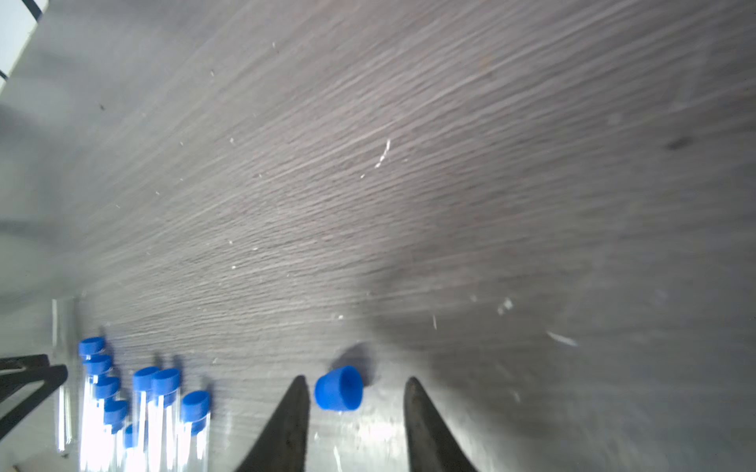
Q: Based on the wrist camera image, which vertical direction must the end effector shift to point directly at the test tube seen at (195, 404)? down
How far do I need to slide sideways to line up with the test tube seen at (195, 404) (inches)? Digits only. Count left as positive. 4.2
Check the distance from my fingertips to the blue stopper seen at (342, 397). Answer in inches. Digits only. 0.9
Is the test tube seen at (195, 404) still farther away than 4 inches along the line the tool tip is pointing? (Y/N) N
